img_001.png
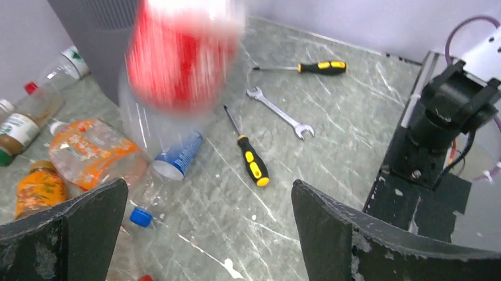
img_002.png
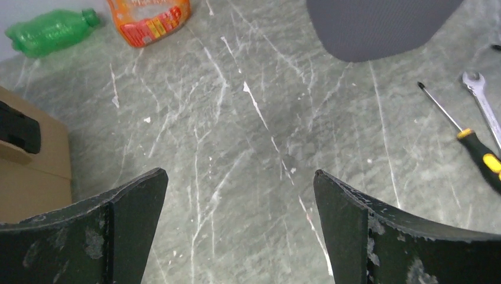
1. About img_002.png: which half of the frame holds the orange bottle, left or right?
left
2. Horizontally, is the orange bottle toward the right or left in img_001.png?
left
